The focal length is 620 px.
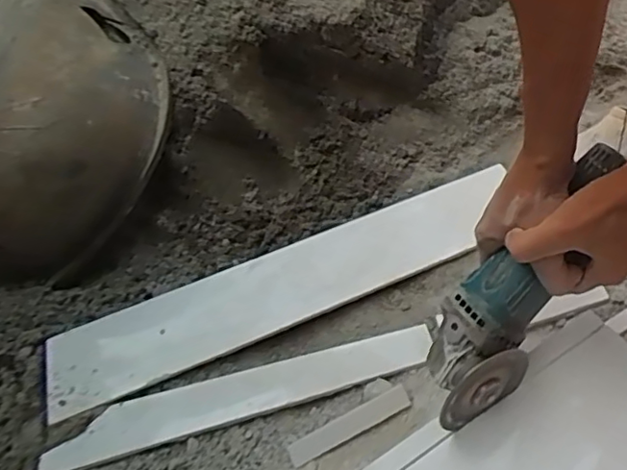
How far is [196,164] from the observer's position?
2.739ft

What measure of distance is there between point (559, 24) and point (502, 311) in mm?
233

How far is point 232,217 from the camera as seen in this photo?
0.823 metres

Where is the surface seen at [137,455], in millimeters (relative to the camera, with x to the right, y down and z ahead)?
(-164, 217, 676)

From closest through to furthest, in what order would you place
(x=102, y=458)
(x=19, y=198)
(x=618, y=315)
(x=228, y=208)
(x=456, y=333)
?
1. (x=456, y=333)
2. (x=618, y=315)
3. (x=102, y=458)
4. (x=19, y=198)
5. (x=228, y=208)

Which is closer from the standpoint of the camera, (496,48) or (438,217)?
(438,217)

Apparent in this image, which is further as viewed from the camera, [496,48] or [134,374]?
[496,48]

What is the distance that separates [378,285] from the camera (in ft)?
2.433

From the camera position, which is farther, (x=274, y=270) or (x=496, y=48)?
(x=496, y=48)

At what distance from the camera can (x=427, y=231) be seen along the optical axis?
0.770 meters

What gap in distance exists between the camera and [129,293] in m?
0.831

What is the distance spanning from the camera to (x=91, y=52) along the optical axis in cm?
78.5

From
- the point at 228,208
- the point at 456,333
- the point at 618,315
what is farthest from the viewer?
the point at 228,208

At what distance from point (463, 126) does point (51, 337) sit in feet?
1.911

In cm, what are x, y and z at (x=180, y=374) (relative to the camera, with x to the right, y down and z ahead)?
(-13.7, 15.2, 73.3)

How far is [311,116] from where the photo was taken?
2.829ft

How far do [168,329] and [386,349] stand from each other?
25.7cm

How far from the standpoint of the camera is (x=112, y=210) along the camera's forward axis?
2.678 ft

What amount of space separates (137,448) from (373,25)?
1.850ft

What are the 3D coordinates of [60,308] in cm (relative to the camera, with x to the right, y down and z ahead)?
(-28.6, 8.4, 81.6)

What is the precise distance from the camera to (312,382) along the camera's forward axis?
682mm

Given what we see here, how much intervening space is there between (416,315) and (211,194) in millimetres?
316

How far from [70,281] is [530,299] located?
0.572 m
